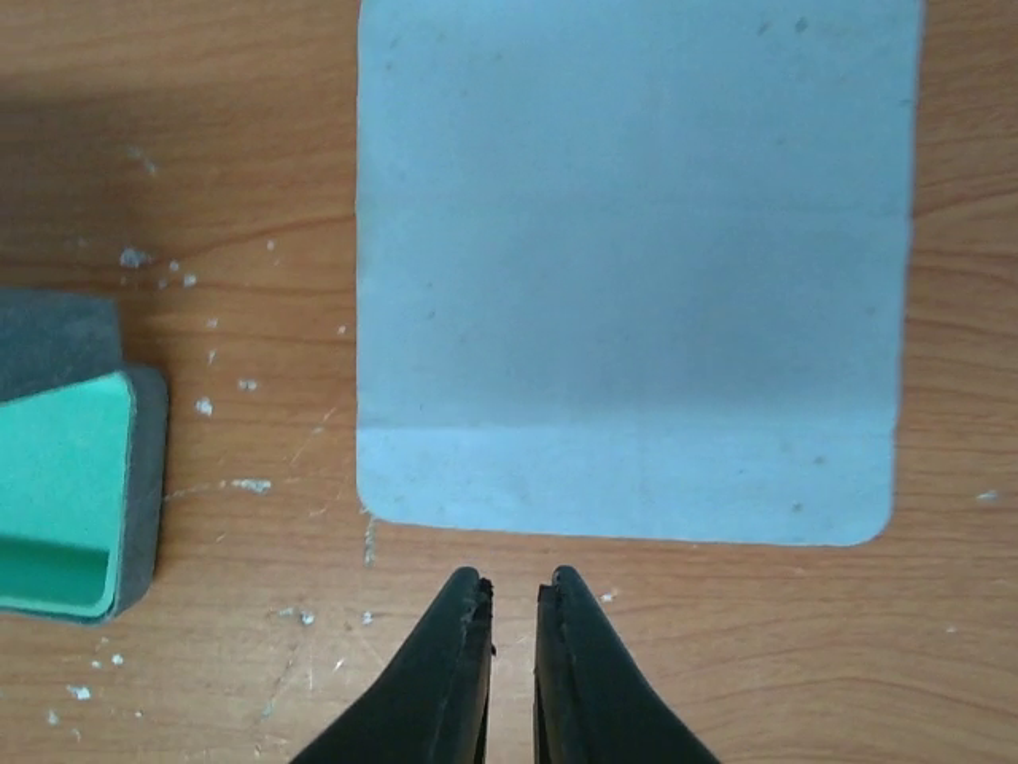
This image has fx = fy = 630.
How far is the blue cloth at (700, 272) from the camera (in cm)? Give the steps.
Actual span ≈ 13.6 cm
Edges: (357, 272), (905, 272)
Span in pixels = 905 − 357 = 548 px
Distance = focal length × actual span / span in pixels = 630 × 13.6 / 548 = 15.6 cm
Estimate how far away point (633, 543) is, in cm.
16.0
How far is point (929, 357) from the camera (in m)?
0.151
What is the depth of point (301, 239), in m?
0.161
